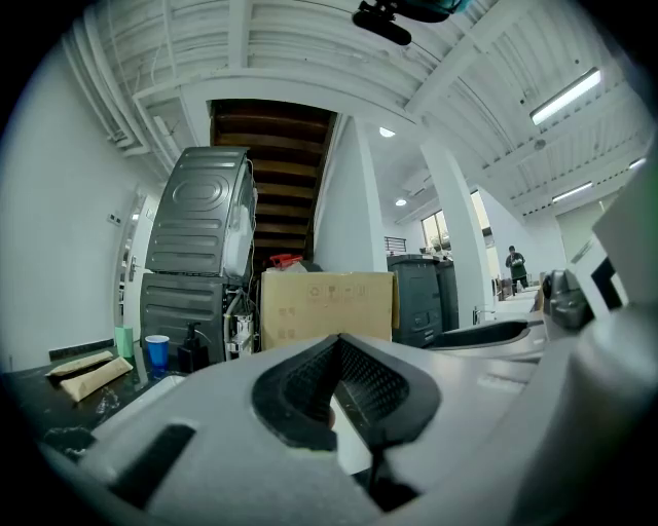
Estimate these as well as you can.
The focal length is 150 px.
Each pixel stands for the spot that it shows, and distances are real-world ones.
(1) The spot at (333, 240) is how far from the spot at (332, 287)?
Solution: ~110cm
(2) How much more distant than the spot at (372, 225) is the spot at (271, 204)?
Solution: ~97cm
(3) Is the camera more than 350cm away from the spot at (448, 272)?
Solution: No
(4) What is the Euclidean distance between the spot at (448, 272) and the spot at (399, 232)?
Solution: ~651cm
(5) Which is farther out, the spot at (306, 188) or the spot at (399, 232)?
Solution: The spot at (399, 232)
